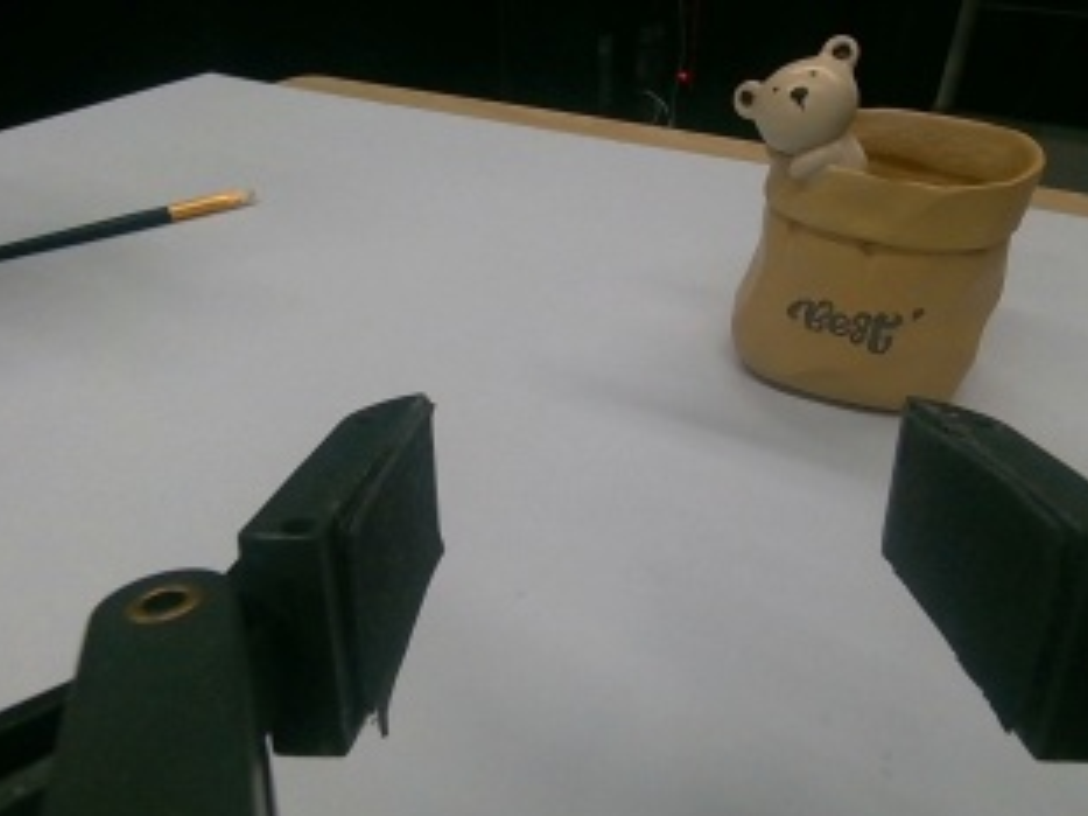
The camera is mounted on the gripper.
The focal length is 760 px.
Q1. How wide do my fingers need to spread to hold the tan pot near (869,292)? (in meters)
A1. Best guess: 0.072 meters.

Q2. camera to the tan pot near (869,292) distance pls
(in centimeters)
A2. Approximately 22.1 centimeters.

